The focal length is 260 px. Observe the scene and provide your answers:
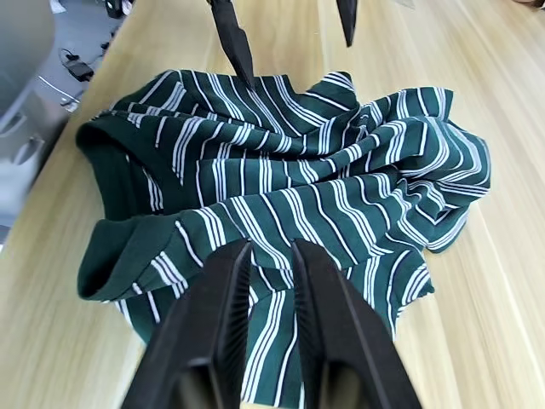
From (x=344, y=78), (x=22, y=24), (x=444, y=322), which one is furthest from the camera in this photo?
(x=344, y=78)

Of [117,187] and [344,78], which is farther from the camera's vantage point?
[344,78]

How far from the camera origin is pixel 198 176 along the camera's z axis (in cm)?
19.1

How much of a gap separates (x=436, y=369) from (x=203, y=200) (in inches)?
8.20

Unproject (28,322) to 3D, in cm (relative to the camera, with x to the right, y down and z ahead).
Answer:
(-14.0, 5.8, 14.5)

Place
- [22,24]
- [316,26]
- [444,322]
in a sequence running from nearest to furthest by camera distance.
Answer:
[22,24]
[444,322]
[316,26]

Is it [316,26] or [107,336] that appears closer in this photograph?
[107,336]

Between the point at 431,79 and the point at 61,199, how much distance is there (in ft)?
1.517

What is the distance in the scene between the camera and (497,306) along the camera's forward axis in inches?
8.74

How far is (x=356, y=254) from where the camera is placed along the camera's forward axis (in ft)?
0.646

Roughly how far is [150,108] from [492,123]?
16.91 inches

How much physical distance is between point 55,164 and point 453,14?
723 millimetres

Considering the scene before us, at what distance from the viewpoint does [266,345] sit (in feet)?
0.549

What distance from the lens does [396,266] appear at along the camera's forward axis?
0.203 m

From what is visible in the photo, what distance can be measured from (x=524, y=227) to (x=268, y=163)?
28.7cm

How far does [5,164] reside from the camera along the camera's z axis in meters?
0.166

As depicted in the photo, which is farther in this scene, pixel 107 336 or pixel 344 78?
pixel 344 78

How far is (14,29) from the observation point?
132 mm

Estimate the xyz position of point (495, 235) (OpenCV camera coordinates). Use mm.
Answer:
(223, 15, 260)

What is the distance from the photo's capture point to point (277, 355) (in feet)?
0.545

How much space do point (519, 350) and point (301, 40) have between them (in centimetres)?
40.6

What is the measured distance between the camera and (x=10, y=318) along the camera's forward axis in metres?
0.144

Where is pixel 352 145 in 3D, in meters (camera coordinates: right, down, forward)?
(0.067, -0.064, 0.219)
